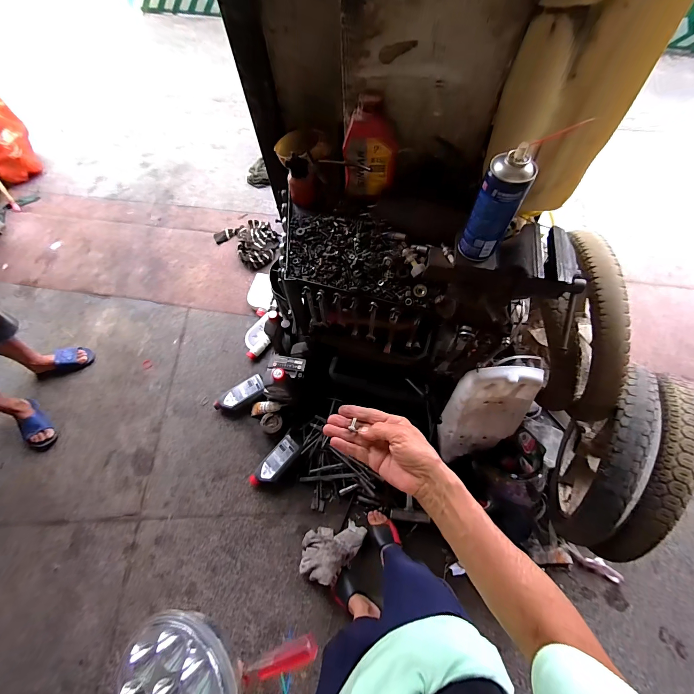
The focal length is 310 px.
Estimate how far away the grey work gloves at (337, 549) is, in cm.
110.7
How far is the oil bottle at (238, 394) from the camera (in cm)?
138.2
